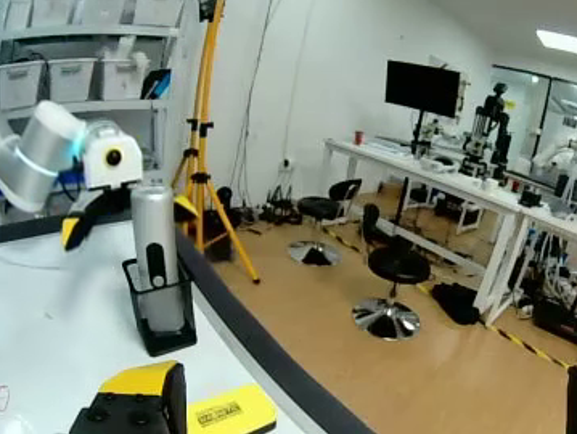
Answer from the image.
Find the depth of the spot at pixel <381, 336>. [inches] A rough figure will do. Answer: about 63 inches
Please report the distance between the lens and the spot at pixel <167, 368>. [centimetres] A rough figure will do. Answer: about 9 centimetres
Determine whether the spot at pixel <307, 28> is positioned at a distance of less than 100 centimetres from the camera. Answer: no
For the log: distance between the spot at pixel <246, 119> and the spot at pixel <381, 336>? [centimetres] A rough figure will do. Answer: about 201 centimetres
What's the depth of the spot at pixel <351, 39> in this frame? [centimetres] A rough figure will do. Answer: about 303 centimetres
